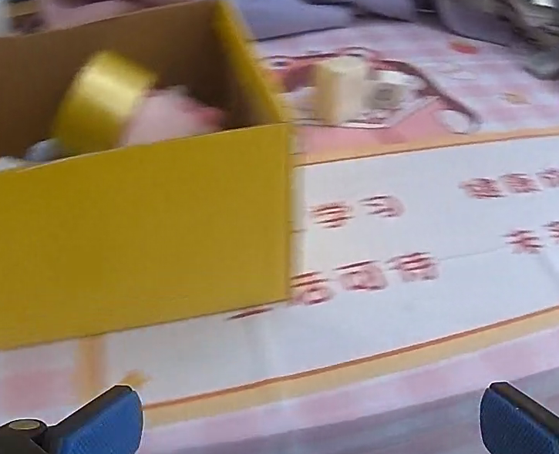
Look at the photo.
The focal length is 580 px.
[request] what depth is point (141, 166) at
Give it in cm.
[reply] 25.8 centimetres
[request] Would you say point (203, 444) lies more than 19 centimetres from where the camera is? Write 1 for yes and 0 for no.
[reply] 1
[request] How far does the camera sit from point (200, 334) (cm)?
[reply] 32.3 centimetres
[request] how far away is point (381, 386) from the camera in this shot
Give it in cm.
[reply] 29.4 centimetres
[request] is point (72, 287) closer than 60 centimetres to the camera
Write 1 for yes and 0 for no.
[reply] 1
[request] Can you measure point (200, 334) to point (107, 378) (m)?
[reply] 0.059 metres
